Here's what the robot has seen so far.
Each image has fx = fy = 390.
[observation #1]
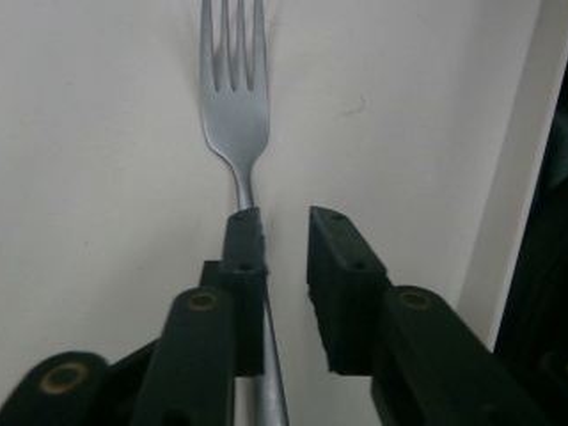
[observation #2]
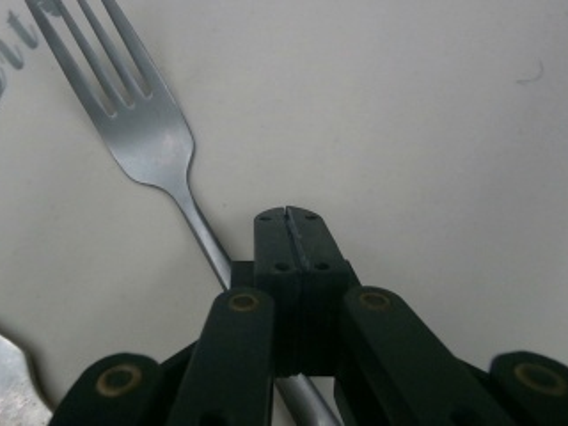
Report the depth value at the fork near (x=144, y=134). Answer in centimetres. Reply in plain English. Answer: Somewhere near 11.3 cm.
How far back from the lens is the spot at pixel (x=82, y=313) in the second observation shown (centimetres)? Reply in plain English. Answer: 10.4 cm from the camera.
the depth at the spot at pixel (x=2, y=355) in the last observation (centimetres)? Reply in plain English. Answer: I'd estimate 9.9 cm.
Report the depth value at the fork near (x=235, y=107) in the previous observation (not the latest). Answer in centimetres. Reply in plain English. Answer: Depth: 14.0 cm.
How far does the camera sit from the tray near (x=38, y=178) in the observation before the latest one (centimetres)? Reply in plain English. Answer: Maybe 12.0 cm.
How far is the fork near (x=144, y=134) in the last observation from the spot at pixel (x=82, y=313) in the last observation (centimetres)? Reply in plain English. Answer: Best guess: 5.5 cm.
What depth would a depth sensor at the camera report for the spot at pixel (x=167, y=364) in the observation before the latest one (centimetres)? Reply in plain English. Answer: About 5.5 cm from the camera.
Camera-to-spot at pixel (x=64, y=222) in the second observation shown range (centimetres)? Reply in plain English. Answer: 10.7 cm from the camera.
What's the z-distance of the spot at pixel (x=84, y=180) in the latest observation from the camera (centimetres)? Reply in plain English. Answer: Estimated at 10.9 cm.
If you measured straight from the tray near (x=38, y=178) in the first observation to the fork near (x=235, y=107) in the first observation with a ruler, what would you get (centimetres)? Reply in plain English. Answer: That's roughly 7.1 cm.
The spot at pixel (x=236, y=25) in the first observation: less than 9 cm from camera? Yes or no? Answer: no
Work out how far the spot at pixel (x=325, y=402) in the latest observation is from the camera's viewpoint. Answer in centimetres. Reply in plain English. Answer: Approximately 9.2 cm.
